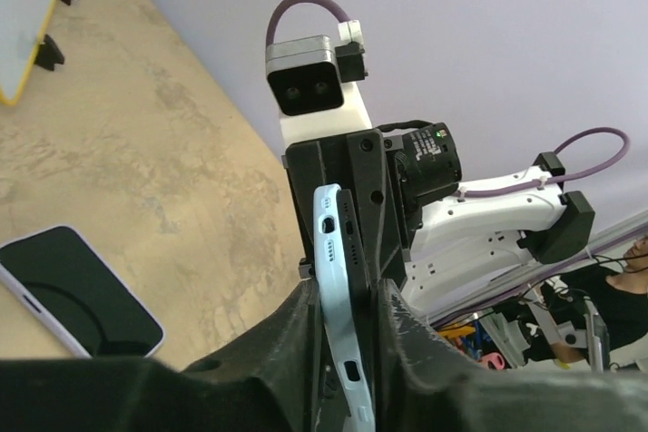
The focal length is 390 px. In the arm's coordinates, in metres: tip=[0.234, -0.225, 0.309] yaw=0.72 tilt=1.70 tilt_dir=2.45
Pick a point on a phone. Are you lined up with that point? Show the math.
Phone: pixel (48, 265)
Where the gripper would land if lowered vertically: (346, 289)
Error right in the image: about -0.076 m
Error up in the image: about 0.147 m
Image right, in the arm's axes = (cos(yaw), sin(yaw)) = (cos(0.72), sin(0.72)) = (0.752, 0.659)
Image up, in the arm's axes = (-sin(yaw), cos(yaw)) = (-0.659, 0.752)
Move = error right * image right + error up * image up = -0.076 * (0.752, 0.659) + 0.147 * (-0.659, 0.752) = (-0.154, 0.060) m
Goal = tip + move = (0.234, -0.225) + (-0.154, 0.060) = (0.080, -0.165) m
Distance to move = sqrt((-0.154)^2 + 0.060^2) = 0.165 m
Lined up (within 0.02 m)? 0.165 >= 0.02, so no
